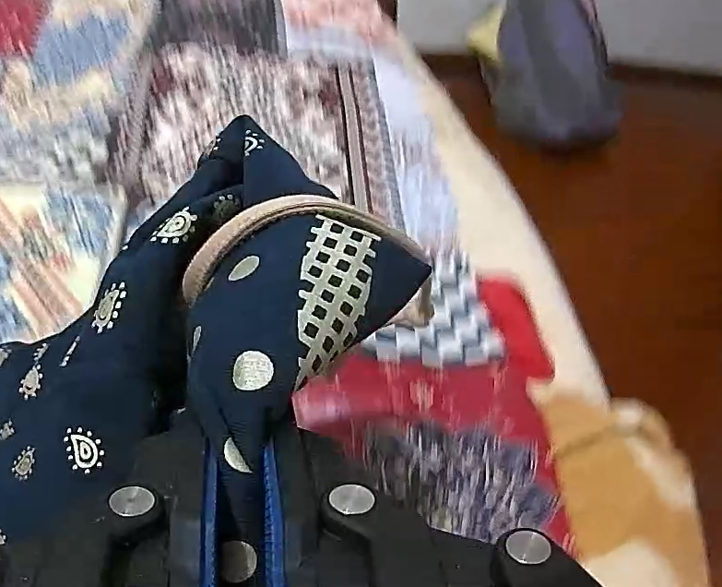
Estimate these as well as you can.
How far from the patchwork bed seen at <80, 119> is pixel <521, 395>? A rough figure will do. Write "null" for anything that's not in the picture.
41 cm
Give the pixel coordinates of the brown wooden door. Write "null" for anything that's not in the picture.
null
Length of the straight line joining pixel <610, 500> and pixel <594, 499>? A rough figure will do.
1 cm
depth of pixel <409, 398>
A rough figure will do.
31 cm
